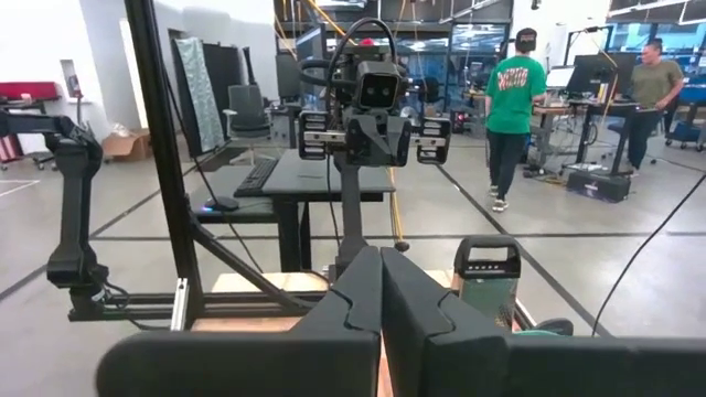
Which is more close to camera, the point at 99,50 or the point at 311,165?
A) the point at 311,165
B) the point at 99,50
Answer: A)
The point at 444,58 or the point at 545,312: which one is nearer the camera?
A) the point at 545,312
B) the point at 444,58
Answer: A)
What's the distance between the point at 444,58 and the point at 99,50?
A) 3.70 meters
B) 5.27 meters
C) 2.60 meters
Answer: B)
Assess if the point at 543,231 is at a larger distance from the camera than the point at 619,97.
A) Yes
B) No
Answer: B)
Let me know the depth of the point at 127,280.
A) 1.20 meters
B) 2.48 meters
C) 0.58 meters
Answer: B)
